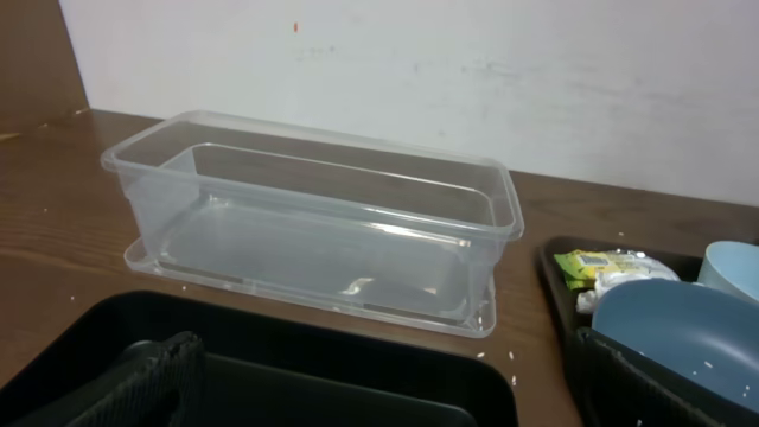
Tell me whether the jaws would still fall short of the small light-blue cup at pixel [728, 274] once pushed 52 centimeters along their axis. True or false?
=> False
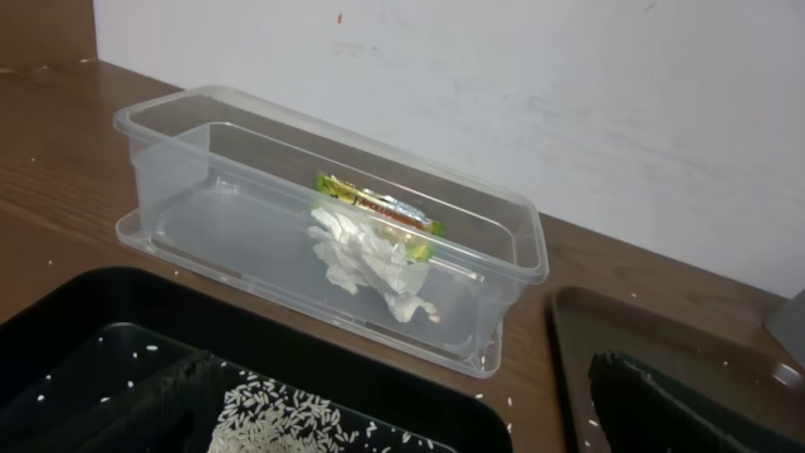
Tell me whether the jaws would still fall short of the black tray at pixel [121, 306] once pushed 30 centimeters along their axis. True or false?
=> False
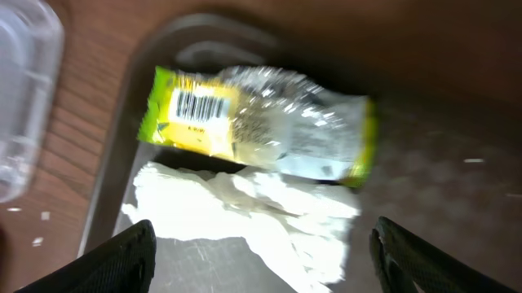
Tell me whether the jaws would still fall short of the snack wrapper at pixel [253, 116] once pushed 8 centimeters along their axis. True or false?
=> False
